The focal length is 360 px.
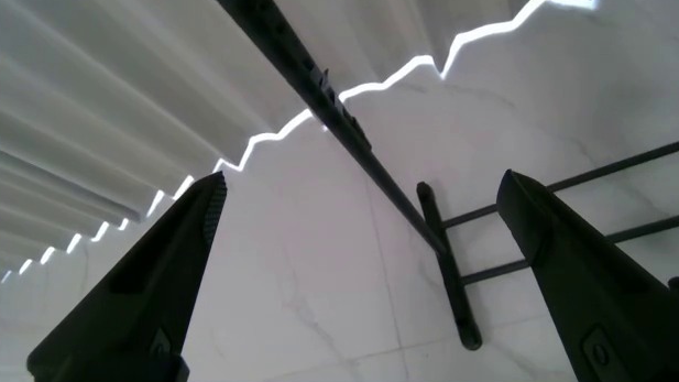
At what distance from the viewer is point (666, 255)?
2.154ft

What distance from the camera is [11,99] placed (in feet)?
3.244

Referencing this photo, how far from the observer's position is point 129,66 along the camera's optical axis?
97.8 centimetres

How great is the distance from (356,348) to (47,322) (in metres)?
1.372

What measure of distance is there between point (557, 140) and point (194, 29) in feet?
3.139

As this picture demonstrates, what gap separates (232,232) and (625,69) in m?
1.175

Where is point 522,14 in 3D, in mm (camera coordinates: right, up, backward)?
(532, 513, -1040)

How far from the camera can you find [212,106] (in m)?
1.161

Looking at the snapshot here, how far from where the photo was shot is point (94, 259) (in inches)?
58.86

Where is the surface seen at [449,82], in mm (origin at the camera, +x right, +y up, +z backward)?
(330, 326, -1071)

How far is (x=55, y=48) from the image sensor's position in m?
0.901

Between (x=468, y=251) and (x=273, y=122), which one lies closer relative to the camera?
(x=468, y=251)

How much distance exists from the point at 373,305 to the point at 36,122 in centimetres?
113.8

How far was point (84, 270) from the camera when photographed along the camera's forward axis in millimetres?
1488

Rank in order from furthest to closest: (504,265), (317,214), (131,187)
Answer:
1. (131,187)
2. (317,214)
3. (504,265)

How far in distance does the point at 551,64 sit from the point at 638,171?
36.1 centimetres

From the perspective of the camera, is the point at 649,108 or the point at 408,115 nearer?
the point at 649,108

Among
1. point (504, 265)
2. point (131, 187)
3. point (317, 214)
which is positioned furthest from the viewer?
point (131, 187)

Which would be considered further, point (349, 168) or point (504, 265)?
point (349, 168)

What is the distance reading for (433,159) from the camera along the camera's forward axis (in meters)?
0.975

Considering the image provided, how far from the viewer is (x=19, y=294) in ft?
5.330

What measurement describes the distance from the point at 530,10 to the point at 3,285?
2537mm

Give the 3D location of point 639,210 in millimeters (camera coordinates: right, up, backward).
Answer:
(591, -39, -705)
